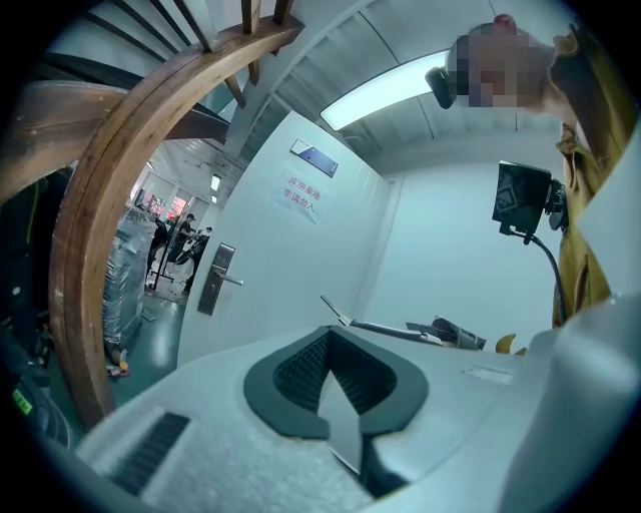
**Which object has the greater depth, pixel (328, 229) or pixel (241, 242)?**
Pixel (328, 229).

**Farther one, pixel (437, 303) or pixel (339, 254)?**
Pixel (339, 254).

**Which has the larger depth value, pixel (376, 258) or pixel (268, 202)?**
Pixel (376, 258).

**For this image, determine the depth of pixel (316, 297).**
81.7 cm.

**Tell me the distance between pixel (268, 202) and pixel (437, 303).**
95.8 cm.

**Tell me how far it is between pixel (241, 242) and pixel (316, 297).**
47.6 cm.

